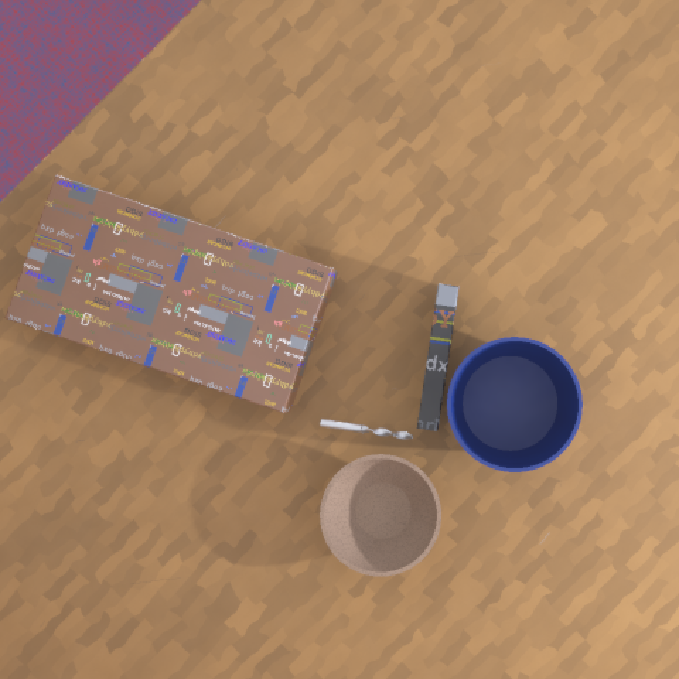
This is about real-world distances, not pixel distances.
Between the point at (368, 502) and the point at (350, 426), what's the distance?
56 mm
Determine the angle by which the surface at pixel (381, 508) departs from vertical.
90 degrees
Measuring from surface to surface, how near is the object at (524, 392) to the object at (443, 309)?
5 mm
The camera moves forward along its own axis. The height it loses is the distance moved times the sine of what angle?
84 degrees
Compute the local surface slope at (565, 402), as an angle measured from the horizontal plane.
79 degrees
